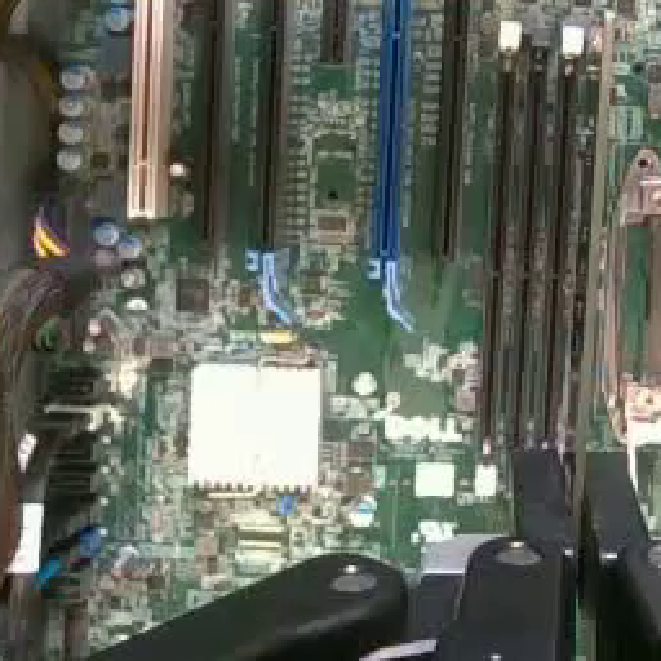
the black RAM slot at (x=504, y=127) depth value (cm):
34.7
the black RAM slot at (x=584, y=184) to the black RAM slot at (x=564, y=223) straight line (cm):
1.5
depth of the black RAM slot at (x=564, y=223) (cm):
34.8
